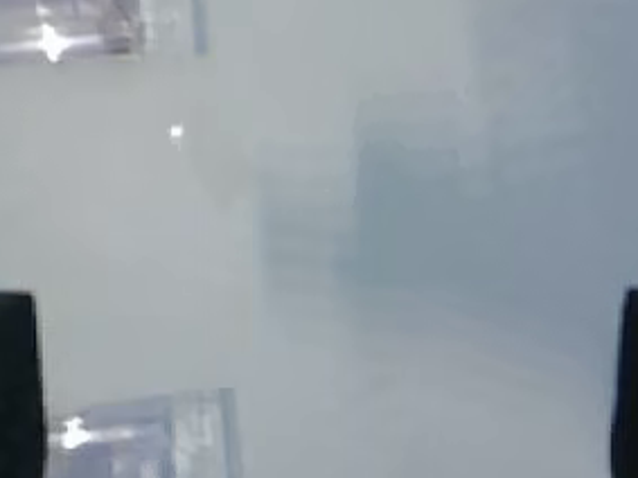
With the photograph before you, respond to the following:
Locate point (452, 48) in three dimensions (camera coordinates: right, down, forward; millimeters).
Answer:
(33, -48, 272)

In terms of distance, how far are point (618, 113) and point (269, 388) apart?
0.112m

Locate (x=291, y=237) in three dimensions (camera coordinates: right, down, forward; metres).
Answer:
(-0.007, 0.000, 0.279)

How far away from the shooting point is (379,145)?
276mm

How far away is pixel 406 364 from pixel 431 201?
4.2cm

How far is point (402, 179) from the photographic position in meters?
0.277

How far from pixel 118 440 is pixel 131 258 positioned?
46 mm

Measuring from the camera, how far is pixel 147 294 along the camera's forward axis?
281 mm

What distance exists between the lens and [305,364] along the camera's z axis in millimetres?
283

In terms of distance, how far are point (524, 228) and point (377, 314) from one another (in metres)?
0.043

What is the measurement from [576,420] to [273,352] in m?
0.078

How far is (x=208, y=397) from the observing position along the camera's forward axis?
0.932ft

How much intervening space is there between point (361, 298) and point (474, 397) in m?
0.038

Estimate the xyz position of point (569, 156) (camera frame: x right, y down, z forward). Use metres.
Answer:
(0.063, -0.021, 0.275)

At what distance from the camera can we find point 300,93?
0.274 m

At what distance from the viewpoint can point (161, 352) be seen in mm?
283

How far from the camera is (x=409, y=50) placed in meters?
0.273

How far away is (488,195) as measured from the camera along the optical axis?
27.7 cm
